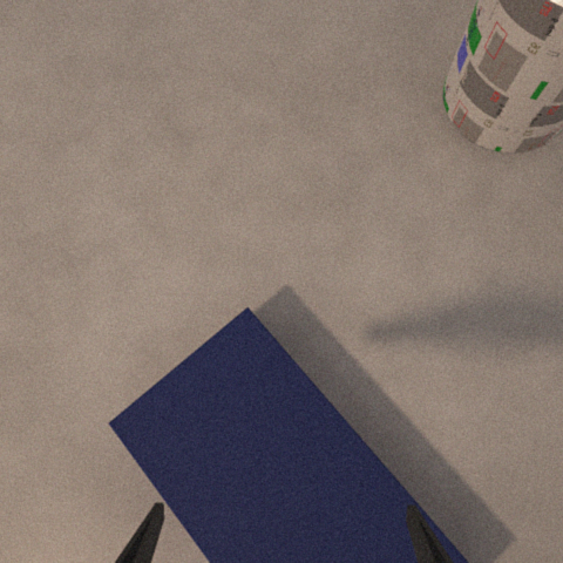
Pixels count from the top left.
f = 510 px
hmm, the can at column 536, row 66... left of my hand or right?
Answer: Right.
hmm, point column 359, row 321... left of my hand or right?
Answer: Right.
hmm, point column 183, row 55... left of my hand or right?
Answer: Left.
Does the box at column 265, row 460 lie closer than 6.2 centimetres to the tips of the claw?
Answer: No.
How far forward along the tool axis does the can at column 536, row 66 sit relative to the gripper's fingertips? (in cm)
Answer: 11.9 centimetres.
